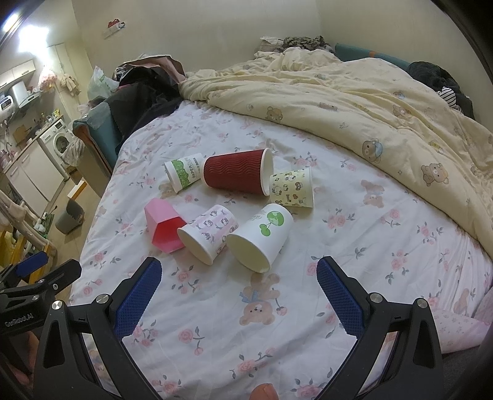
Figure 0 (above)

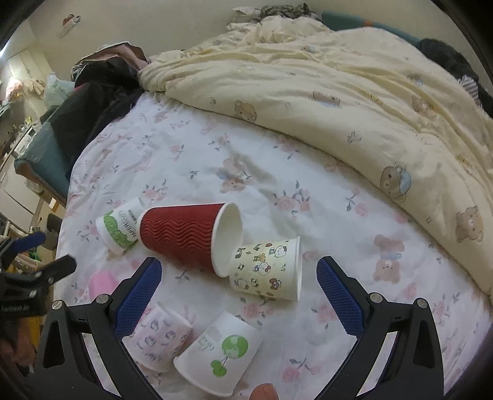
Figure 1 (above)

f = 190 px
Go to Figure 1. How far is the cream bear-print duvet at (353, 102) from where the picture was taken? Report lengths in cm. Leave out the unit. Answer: 25.3
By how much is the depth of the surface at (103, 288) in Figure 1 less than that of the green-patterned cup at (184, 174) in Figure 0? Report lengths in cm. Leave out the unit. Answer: 17.6
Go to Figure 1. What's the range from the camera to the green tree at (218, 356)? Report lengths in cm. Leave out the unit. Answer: 12.7
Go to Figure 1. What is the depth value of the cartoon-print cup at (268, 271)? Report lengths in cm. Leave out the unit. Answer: 16.8
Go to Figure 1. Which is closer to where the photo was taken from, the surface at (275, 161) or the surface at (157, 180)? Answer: surface at (275, 161)
